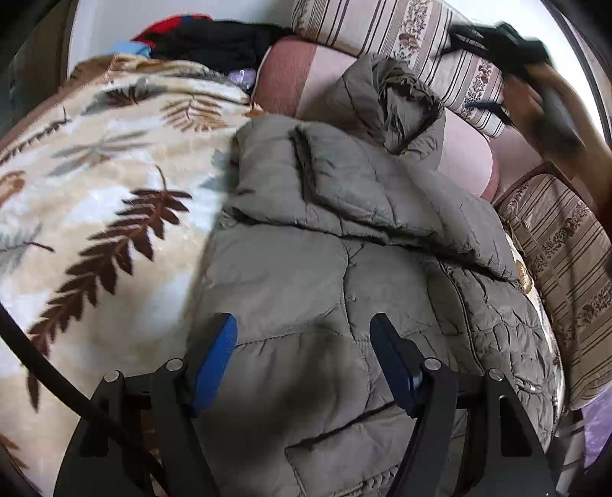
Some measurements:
Point 310,341 has a depth from the camera of 13.1 cm.
The scene depth at point 316,444 is 9.4 cm.
The straight-line distance between point 116,216 and point 316,444 is 21.4 cm.
